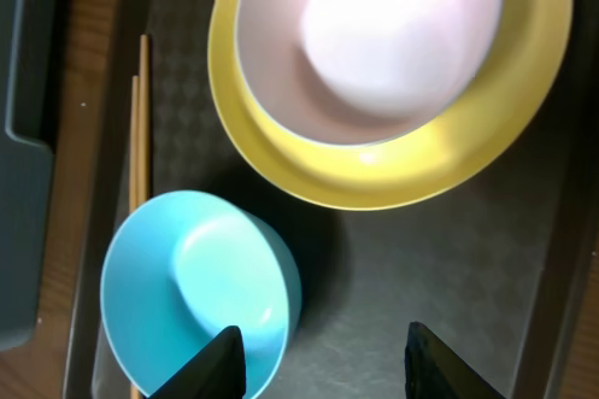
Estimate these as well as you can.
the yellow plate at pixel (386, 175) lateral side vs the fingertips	right
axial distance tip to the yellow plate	0.129 m
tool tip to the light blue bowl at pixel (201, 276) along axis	0.143 m
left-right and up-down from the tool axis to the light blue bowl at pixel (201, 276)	left by 0.076 m / down by 0.071 m
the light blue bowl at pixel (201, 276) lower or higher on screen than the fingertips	higher
